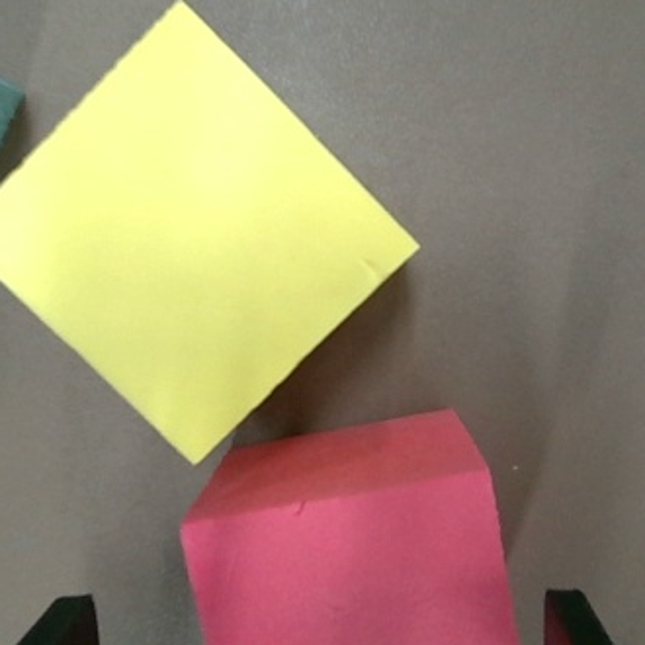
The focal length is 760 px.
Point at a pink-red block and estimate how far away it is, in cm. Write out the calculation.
Position in the image: (348, 567)
Edges: (204, 630), (504, 576)
Apparent size = √((504 - 204)² + (630 - 576)²) = 305 px
True size ≈ 6.0 cm
Depth = focal length · true size / apparent size = 760 · 6.0 / 305 = 15.0 cm
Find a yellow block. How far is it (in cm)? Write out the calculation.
Position in the image: (182, 231)
Edges: (67, 117), (305, 355)
Apparent size = √((305 - 67)² + (355 - 117)²) = 337 px
True size ≈ 6.2 cm
Depth = focal length · true size / apparent size = 760 · 6.2 / 337 = 14.0 cm
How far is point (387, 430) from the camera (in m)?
0.19
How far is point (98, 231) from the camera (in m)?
0.14
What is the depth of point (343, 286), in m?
0.14
